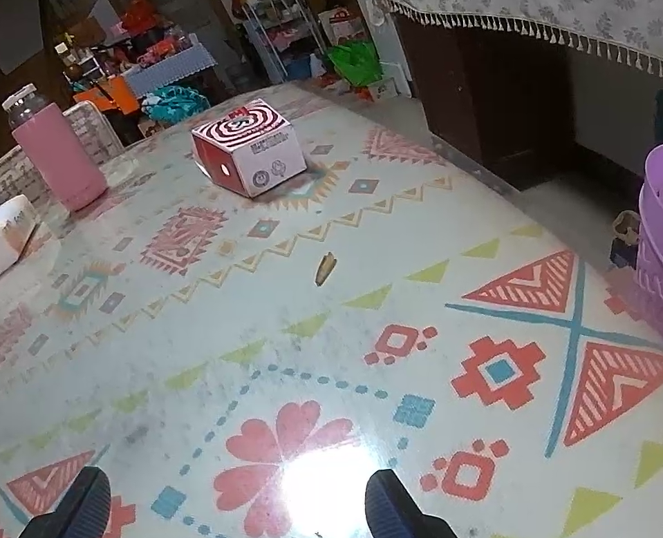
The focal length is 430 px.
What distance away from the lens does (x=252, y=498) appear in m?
0.127

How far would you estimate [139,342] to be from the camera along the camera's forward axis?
0.216 meters

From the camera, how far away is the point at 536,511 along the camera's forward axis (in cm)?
10.1

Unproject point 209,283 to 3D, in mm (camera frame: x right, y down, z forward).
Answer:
(-71, 8, 241)

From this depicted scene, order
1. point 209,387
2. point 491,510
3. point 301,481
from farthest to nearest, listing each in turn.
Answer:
point 209,387 → point 301,481 → point 491,510

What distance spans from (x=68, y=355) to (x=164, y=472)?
136 mm

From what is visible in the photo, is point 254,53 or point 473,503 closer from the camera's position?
point 473,503

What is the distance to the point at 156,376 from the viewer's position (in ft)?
0.623

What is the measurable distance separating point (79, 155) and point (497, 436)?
1.752 ft

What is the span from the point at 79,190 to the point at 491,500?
0.540m

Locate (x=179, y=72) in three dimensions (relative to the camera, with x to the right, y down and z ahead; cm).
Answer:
(-94.1, -140.1, 257.9)

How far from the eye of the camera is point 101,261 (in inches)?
12.71

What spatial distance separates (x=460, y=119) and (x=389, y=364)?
1.529m

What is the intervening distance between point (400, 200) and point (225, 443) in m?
0.171

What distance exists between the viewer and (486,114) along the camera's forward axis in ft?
4.530

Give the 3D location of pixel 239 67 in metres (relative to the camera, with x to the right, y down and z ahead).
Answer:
(-0.879, -2.294, 4.300)

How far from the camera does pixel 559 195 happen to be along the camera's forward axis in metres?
1.508

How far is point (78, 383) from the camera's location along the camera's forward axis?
0.665 ft

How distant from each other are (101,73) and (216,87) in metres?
0.832

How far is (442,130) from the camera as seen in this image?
5.426ft

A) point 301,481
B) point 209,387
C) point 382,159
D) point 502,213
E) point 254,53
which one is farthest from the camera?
point 254,53

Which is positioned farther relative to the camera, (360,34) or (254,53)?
(254,53)

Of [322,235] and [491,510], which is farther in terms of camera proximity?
[322,235]
